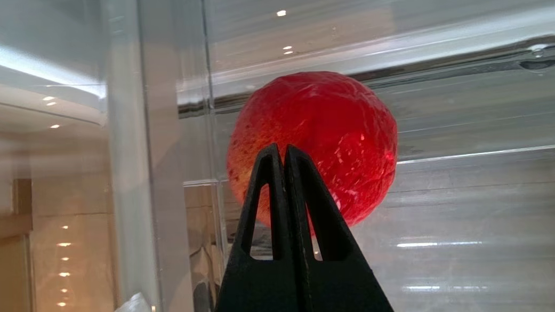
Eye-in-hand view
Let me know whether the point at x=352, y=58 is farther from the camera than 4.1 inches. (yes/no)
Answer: Yes.
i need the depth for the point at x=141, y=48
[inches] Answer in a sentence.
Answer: The distance from the camera to the point at x=141, y=48 comes out to 7.5 inches.
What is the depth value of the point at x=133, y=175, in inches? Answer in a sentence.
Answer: The image puts the point at x=133, y=175 at a depth of 7.2 inches.
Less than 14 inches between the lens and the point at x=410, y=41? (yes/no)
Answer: Yes.
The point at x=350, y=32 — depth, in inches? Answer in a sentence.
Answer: Seen from the camera, the point at x=350, y=32 lies at a depth of 9.0 inches.
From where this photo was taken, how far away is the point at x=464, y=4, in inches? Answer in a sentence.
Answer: The range from the camera to the point at x=464, y=4 is 8.5 inches.
